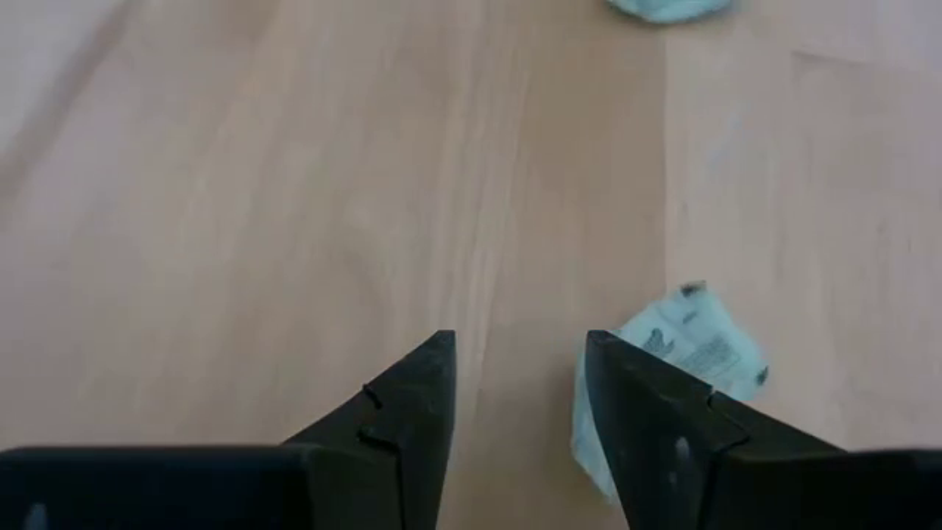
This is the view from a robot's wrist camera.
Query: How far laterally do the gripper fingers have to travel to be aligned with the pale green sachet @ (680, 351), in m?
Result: 0.04 to the right
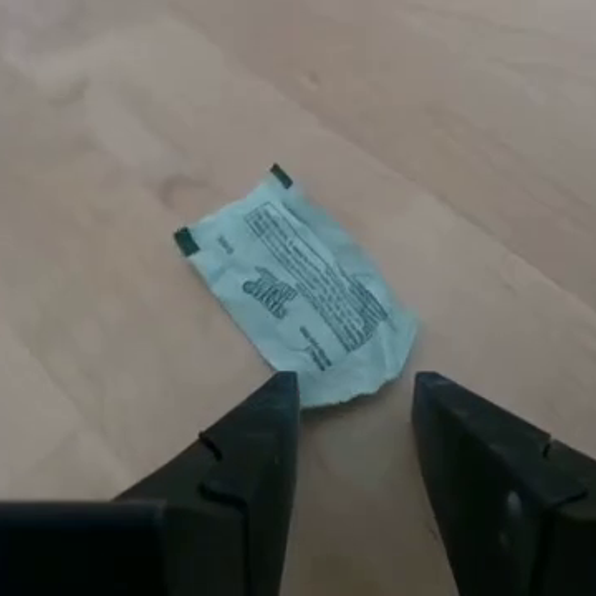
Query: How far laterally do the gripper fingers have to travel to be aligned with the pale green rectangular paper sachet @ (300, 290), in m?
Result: 0.01 to the left
